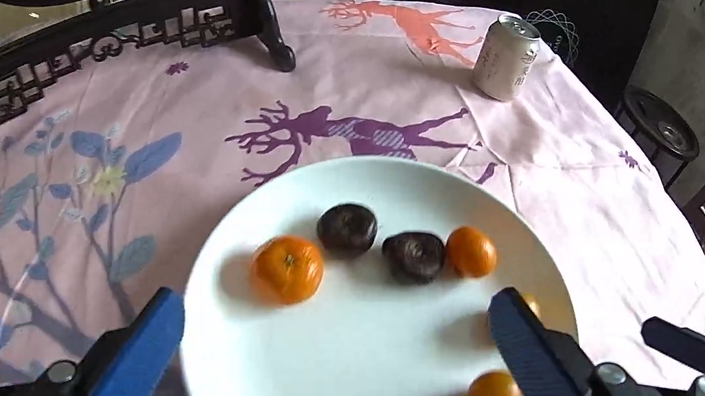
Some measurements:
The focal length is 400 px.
Is the dark fruit located at column 416, row 257 on the right-hand or left-hand side of the dark carved frame stand located at column 246, row 9 in this picture? Right.
With the dark fruit located at column 416, row 257 as the destination, does the dark carved frame stand located at column 246, row 9 travel closer to the camera or farther from the camera? Closer.
To get to the dark fruit located at column 416, row 257 in this view, which way must the tangerine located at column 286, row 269 slide, left or right? Right.
